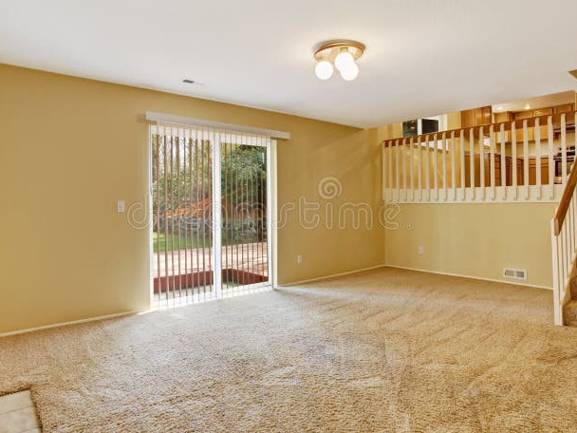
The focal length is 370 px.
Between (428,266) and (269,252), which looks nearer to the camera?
(269,252)

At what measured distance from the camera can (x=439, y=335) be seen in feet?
10.7

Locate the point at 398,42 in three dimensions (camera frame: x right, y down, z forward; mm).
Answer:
(862, -1381, 2919)

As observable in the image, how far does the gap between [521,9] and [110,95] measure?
3.56 meters

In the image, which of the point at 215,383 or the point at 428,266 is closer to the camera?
the point at 215,383

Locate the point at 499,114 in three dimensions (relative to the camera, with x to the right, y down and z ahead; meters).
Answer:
(4.95, -2.42, 8.88)

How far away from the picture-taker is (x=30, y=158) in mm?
3229

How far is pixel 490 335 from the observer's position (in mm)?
3269

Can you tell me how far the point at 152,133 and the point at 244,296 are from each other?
2221 mm

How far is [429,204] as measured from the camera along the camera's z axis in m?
6.21

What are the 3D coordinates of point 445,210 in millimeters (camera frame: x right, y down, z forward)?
(2492, -108, 6028)

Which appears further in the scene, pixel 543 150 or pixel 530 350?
pixel 543 150

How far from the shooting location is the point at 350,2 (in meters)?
2.32

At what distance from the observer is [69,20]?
2.41 meters

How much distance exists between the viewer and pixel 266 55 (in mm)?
3106

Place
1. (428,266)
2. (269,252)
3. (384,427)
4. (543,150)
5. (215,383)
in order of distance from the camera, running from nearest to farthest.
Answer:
(384,427), (215,383), (269,252), (428,266), (543,150)

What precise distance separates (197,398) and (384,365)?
4.21ft

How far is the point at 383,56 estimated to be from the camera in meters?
3.19

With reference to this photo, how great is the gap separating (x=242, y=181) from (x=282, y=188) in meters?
0.67

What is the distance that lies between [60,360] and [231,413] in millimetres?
1516

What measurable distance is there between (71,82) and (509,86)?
14.9 ft

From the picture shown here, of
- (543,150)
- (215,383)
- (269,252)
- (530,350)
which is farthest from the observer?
(543,150)

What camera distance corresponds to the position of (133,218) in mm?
3830
